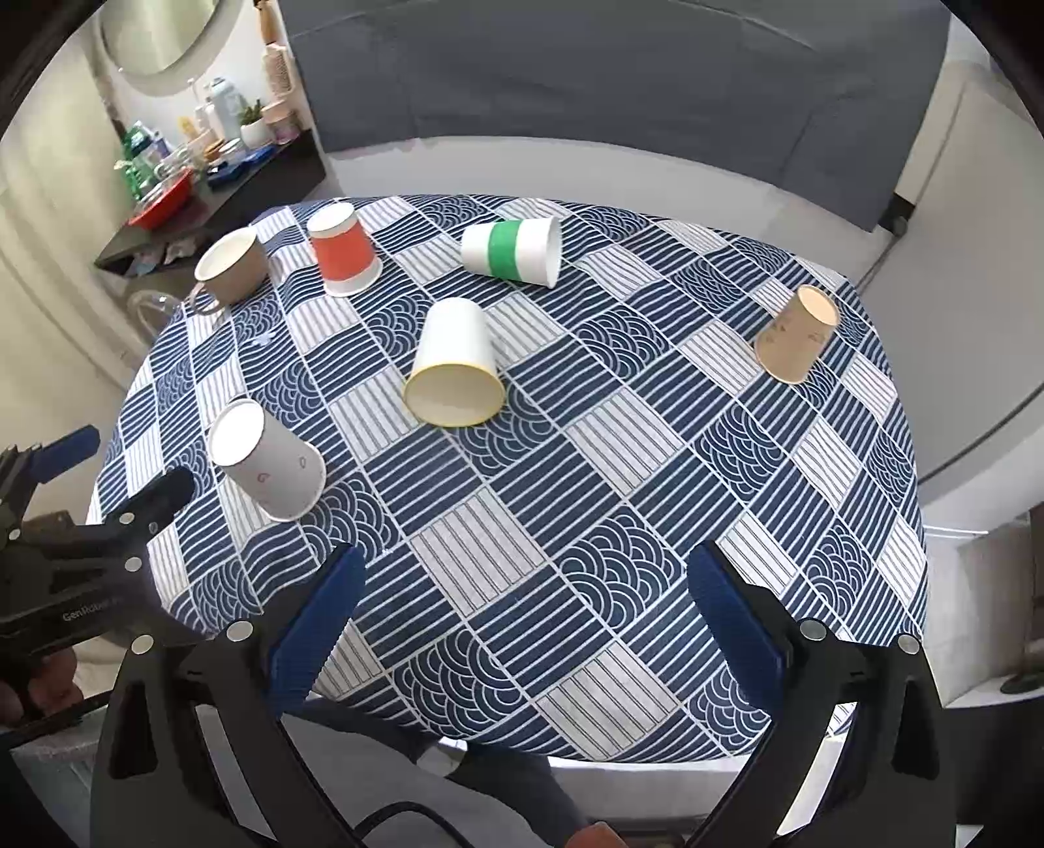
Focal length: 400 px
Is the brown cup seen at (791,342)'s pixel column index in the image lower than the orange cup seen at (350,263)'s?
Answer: no
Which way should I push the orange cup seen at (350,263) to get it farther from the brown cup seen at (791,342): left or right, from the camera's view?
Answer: left
